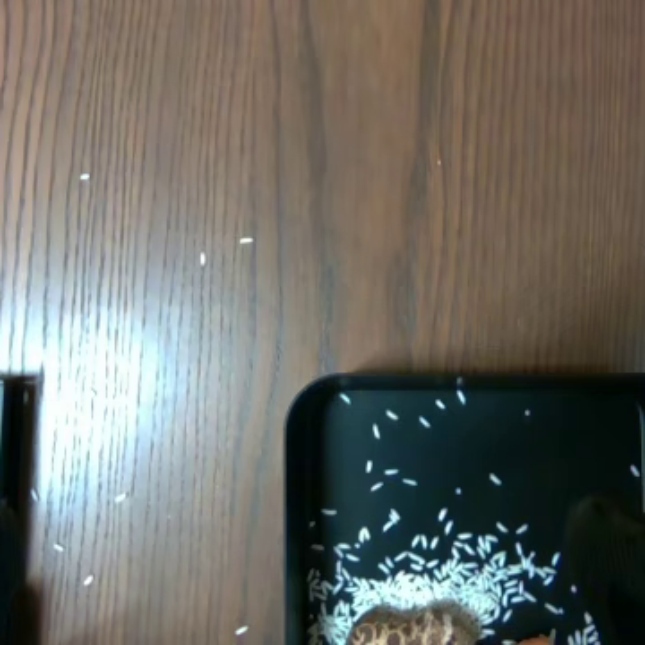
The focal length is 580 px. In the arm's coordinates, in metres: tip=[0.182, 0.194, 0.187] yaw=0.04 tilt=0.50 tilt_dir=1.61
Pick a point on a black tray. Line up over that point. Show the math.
Black tray: pixel (574, 438)
Spot straight below the gripper: (293, 417)
Offset right in the image ≈ 0.139 m
Offset up in the image ≈ -0.013 m
Image right, in the arm's axes = (cos(yaw), sin(yaw)) = (cos(0.04), sin(0.04)) = (0.999, 0.040)
Image up, in the arm's axes = (-sin(yaw), cos(yaw)) = (-0.040, 0.999)
Move = offset right * image right + offset up * image up = 0.139 * (0.999, 0.040) + (-0.013) * (-0.040, 0.999) = (0.139, -0.007) m
Goal = tip + move = (0.182, 0.194) + (0.139, -0.007) = (0.321, 0.187) m
Length of the move = sqrt(0.139^2 + (-0.007)^2) = 0.139 m
Lined up before moving (within 0.02 m)? 0.139 >= 0.02, so no
